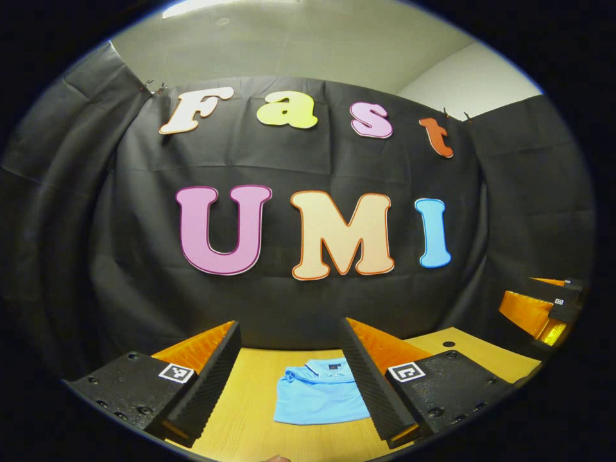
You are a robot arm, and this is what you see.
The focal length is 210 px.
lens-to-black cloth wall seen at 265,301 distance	56.2 cm
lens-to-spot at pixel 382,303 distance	58.6 cm
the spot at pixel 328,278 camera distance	57.6 cm
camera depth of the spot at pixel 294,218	57.7 cm
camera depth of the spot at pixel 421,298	60.6 cm
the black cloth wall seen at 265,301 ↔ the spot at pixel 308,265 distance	17.9 cm
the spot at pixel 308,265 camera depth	57.1 cm
